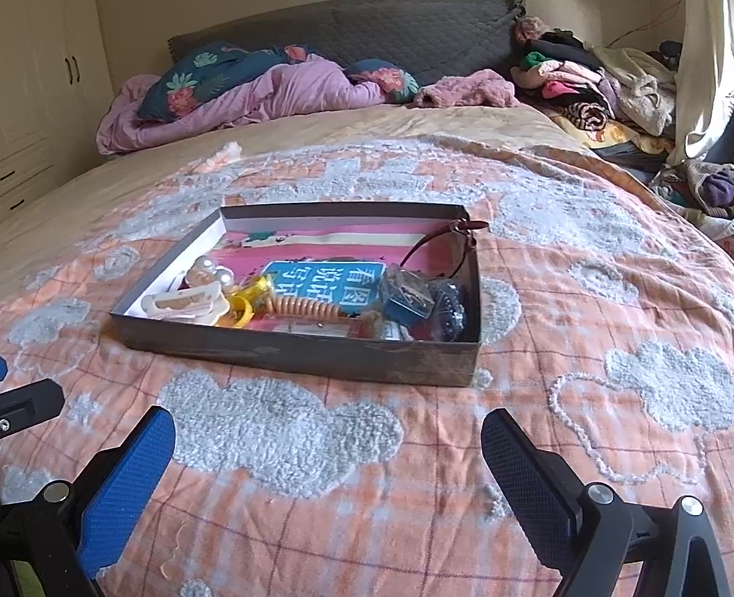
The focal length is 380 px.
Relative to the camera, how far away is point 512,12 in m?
1.51

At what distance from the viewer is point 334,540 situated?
0.17 meters

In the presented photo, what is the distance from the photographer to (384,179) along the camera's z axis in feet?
1.89

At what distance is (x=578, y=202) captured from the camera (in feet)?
1.64

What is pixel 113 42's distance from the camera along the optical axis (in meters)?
1.91

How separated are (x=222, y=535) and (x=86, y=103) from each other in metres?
3.02

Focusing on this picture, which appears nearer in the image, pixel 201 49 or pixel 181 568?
pixel 181 568

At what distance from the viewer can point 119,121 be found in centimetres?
132.9

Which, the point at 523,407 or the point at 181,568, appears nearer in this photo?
the point at 181,568

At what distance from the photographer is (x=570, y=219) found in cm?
45.7

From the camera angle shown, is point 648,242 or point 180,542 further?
point 648,242

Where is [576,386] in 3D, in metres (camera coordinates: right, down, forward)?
(0.148, 0.060, 0.232)

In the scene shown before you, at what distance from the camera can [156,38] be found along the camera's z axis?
1.91 m

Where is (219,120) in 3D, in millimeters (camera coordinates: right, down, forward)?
(-614, -767, 1415)

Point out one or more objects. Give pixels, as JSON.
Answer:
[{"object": "orange cloud-pattern quilt", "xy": [641, 458]}]

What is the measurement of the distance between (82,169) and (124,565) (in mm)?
2825

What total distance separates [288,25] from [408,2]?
691mm

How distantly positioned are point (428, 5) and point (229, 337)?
215.1cm
